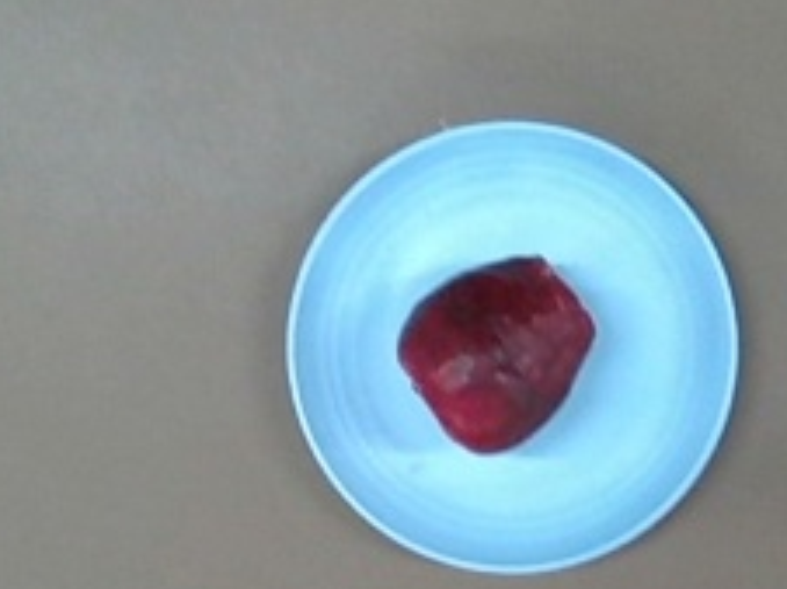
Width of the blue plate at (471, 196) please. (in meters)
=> The width of the blue plate at (471, 196) is 0.20 m.
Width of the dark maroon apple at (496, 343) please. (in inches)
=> A gripper closing on the dark maroon apple at (496, 343) needs an opening of about 3 in.
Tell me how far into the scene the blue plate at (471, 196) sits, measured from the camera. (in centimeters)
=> The blue plate at (471, 196) sits 60 cm from the camera.
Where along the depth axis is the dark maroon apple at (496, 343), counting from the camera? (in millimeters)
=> From where the picture was taken, the dark maroon apple at (496, 343) is about 550 mm away.
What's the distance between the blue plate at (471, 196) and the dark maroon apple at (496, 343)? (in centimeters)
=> A straight line from the blue plate at (471, 196) to the dark maroon apple at (496, 343) would be 9 cm long.
